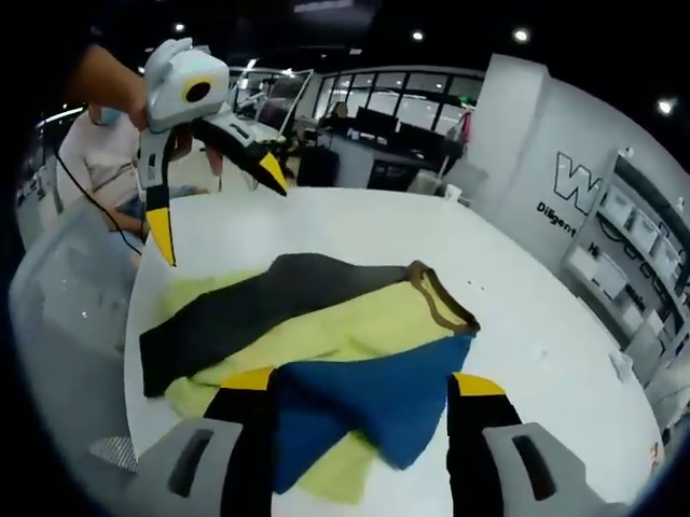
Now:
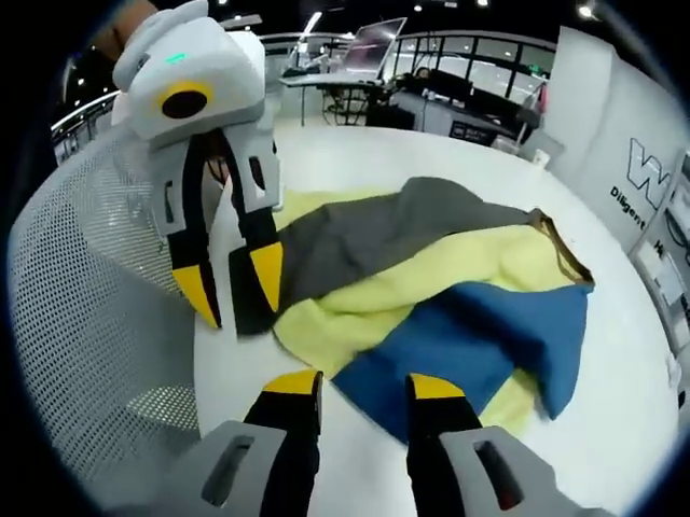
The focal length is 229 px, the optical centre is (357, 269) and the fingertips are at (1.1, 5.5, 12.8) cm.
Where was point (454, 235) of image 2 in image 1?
[296, 317]
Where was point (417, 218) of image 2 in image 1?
[275, 299]
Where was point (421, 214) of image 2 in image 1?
[279, 295]
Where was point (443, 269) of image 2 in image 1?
[276, 352]
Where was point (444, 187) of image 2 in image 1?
[311, 262]
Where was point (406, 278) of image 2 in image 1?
[247, 360]
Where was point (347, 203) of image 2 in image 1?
[218, 291]
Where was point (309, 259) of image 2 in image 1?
[184, 345]
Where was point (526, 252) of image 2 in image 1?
[383, 317]
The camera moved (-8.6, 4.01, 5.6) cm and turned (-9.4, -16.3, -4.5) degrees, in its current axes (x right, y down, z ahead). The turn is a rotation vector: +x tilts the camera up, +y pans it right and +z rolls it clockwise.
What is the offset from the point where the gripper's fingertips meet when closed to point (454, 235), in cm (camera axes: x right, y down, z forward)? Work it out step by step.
In image 1: (296, 317)
Lens distortion: too large to triangulate
Depth ≈ 19.2 cm
Right of the camera ≈ 8.8 cm
Down from the camera ≈ -3.1 cm
Offset = (right, down, depth) − fingertips = (8.8, -3.1, 19.2) − (1.1, 5.5, 12.8) = (7.7, -8.6, 6.4) cm
Between the fingers? no
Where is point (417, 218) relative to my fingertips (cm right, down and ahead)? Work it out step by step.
In image 1: (275, 299)
Lens distortion: too large to triangulate
Depth ≈ 22.4 cm
Right of the camera ≈ 6.2 cm
Down from the camera ≈ -5.2 cm
Offset = (right, down, depth) − fingertips = (6.2, -5.2, 22.4) − (1.1, 5.5, 12.8) = (5.1, -10.7, 9.6) cm
Between the fingers? no
